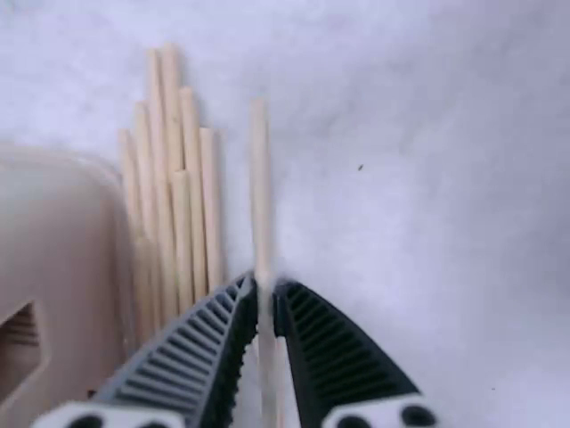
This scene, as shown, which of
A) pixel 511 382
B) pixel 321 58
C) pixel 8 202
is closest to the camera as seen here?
pixel 8 202

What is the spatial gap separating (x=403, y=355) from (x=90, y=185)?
0.467ft

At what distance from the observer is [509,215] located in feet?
0.491

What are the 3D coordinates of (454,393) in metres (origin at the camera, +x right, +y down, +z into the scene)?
(0.074, 0.078, 0.178)

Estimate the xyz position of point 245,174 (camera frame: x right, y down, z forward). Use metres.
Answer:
(-0.015, -0.015, 0.151)

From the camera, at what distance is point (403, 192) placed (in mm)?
150

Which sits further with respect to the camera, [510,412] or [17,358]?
[510,412]

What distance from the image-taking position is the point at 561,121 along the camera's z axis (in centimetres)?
13.8

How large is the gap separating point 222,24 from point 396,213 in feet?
0.300

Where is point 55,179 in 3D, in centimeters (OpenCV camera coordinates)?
(-7.5, -1.2, 13.2)

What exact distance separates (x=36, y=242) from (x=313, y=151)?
9.2 centimetres

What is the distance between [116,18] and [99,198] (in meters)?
0.062

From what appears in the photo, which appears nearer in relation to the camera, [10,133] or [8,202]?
[8,202]

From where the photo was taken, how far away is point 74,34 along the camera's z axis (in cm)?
14.1

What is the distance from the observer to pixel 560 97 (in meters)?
0.135

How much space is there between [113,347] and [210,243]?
60 mm

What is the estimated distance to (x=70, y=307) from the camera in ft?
0.422

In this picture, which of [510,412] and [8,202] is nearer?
[8,202]

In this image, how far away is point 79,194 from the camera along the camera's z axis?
0.132m

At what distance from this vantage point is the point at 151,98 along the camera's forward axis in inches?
5.63

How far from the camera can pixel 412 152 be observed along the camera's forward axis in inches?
5.70

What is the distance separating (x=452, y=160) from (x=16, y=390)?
15.2 cm

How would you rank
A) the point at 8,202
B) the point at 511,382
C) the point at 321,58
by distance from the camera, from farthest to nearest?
1. the point at 511,382
2. the point at 321,58
3. the point at 8,202
